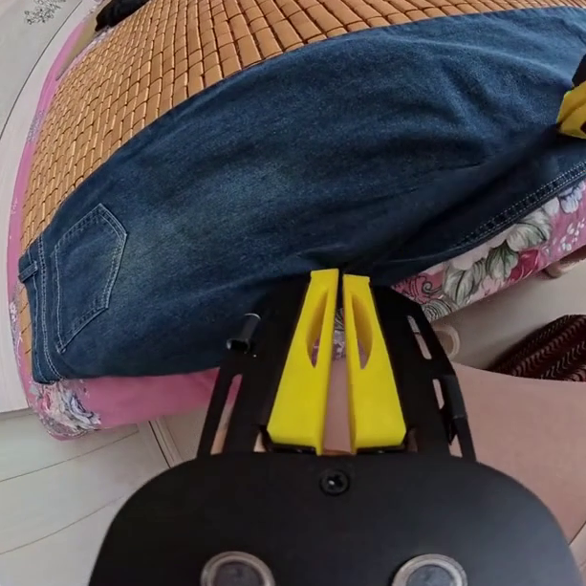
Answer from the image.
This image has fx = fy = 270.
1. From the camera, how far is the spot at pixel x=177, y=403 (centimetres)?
25.1 centimetres
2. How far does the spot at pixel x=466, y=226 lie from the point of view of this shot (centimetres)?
14.8 centimetres
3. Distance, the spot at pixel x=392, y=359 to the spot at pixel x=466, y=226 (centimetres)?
12.7 centimetres
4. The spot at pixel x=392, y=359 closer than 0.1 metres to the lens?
yes
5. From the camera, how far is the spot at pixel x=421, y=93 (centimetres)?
15.1 centimetres
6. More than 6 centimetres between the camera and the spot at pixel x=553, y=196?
yes
